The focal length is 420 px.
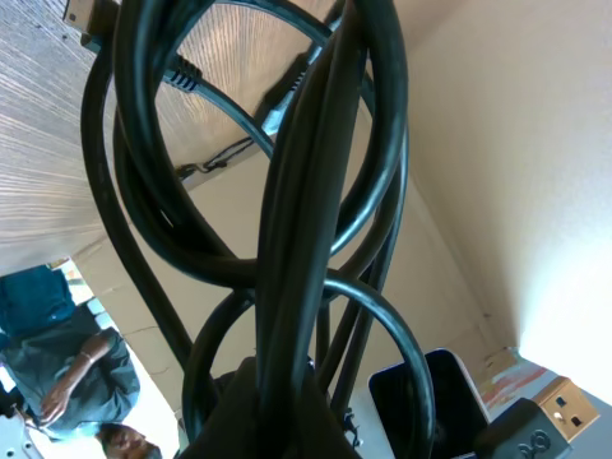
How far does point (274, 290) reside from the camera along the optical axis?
0.07 m

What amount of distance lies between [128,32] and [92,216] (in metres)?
0.56

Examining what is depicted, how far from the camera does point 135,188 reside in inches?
3.40

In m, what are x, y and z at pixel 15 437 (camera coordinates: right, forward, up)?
(-0.298, 0.399, -0.214)

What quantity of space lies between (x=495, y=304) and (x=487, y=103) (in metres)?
0.55

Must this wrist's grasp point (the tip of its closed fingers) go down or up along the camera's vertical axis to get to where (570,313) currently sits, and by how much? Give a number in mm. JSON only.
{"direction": "down", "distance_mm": 116}

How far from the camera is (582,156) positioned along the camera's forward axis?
0.54 meters

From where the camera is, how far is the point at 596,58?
45.3 centimetres

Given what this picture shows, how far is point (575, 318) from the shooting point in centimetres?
76.6

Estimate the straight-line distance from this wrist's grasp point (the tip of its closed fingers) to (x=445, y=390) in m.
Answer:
0.12

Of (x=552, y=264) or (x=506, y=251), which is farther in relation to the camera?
(x=506, y=251)

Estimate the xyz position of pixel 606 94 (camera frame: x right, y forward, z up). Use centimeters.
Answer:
(32.3, 46.7, 14.5)

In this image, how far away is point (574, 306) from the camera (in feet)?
2.46

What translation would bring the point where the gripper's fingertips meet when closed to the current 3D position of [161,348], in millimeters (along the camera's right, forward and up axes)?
(-338, 864, -250)

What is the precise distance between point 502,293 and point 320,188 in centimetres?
99.0

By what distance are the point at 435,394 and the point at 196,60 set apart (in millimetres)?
234

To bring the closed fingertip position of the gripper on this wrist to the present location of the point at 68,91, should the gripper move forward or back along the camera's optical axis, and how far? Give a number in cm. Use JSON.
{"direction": "forward", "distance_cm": 11.0}

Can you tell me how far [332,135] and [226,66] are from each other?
0.27 m

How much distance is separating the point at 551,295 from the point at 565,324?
7.2 cm

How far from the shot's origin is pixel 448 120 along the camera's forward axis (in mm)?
755

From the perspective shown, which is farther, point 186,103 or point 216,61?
point 186,103

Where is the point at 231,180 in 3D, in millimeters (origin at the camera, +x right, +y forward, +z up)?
(-174, 946, 113)

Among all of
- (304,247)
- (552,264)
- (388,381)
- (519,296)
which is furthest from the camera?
(519,296)

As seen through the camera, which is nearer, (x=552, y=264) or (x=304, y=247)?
(x=304, y=247)

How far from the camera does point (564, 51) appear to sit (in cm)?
48.1

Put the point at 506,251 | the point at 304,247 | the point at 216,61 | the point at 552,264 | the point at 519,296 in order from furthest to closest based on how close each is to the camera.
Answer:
the point at 519,296, the point at 506,251, the point at 552,264, the point at 216,61, the point at 304,247

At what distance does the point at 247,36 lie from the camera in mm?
271
